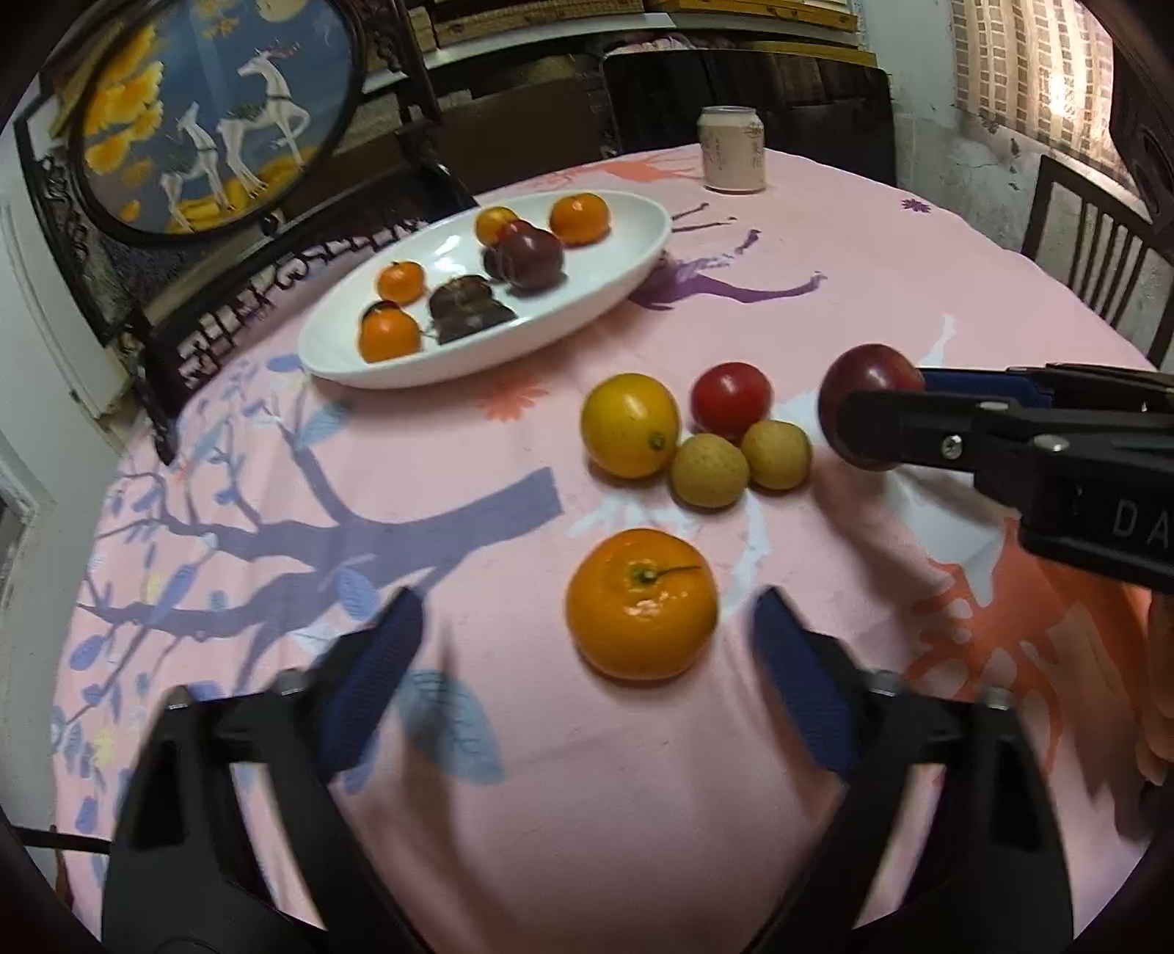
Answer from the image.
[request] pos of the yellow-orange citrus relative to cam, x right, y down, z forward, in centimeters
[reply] (1.4, -1.3, 14.3)
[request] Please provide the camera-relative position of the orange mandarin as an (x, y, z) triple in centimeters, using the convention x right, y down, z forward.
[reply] (1.2, 3.1, 9.8)
